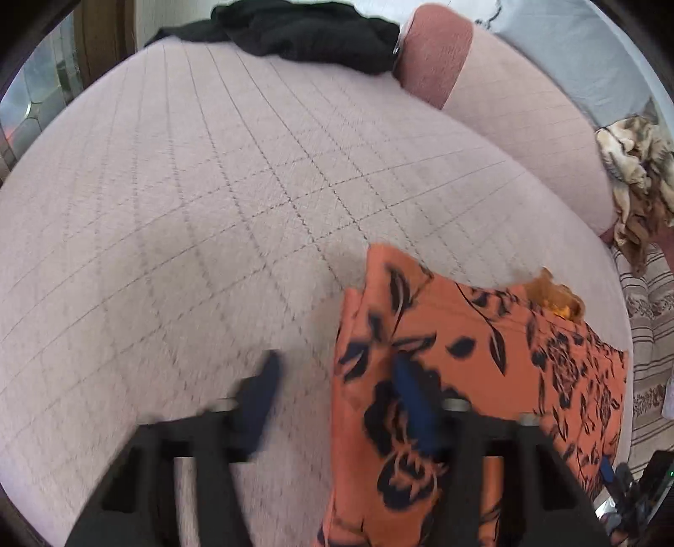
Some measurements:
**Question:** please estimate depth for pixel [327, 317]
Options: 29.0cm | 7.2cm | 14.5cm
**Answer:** 14.5cm

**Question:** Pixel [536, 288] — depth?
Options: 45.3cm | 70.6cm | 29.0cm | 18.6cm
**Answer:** 18.6cm

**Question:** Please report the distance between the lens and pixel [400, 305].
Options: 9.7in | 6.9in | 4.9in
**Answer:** 4.9in

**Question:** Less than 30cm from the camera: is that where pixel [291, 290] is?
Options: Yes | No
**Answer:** Yes

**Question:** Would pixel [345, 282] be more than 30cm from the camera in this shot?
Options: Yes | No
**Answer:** No

